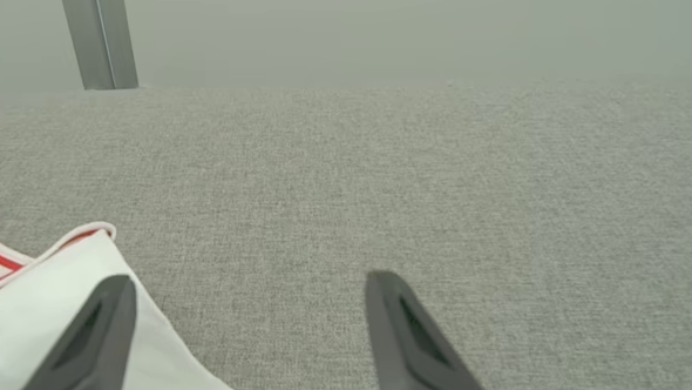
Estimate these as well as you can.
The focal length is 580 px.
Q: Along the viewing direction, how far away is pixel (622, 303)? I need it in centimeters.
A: Somewhere near 23.4cm.
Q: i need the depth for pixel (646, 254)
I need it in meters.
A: Depth: 0.259m.
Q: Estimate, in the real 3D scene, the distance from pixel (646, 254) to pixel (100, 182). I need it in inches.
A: About 9.6in apart.
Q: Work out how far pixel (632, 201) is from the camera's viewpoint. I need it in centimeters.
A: Estimated at 29.2cm.
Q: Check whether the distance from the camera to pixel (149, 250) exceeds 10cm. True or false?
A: True.
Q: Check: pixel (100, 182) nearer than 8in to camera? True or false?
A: False.
